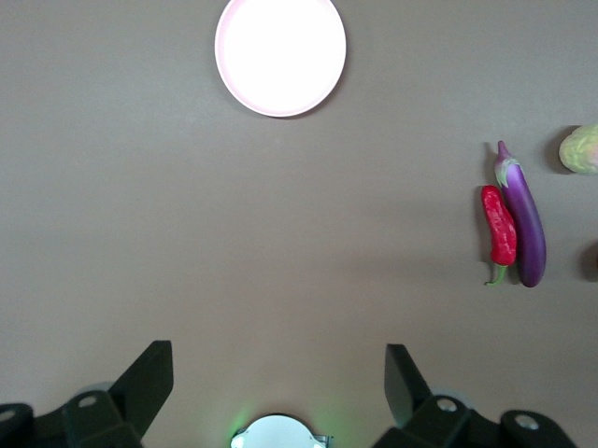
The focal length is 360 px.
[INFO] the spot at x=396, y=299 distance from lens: 649 mm
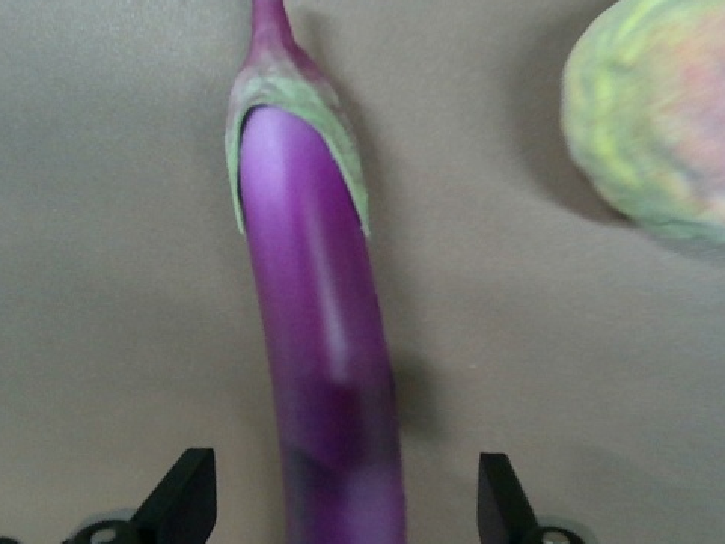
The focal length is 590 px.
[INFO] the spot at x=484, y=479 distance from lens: 142 mm
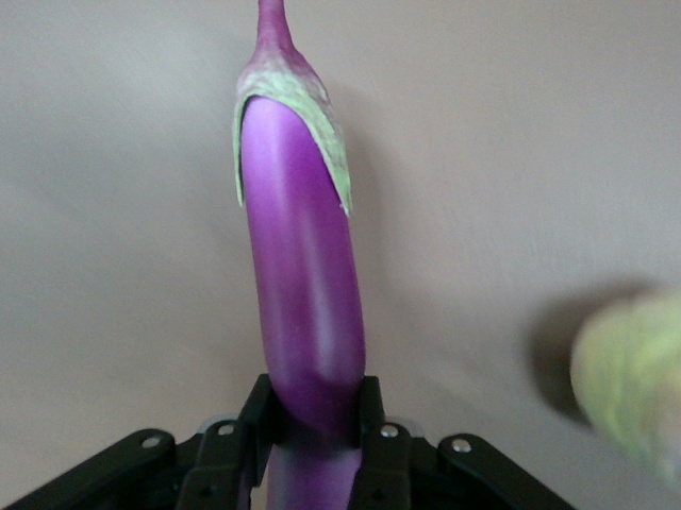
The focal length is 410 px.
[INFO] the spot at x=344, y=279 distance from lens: 138 mm
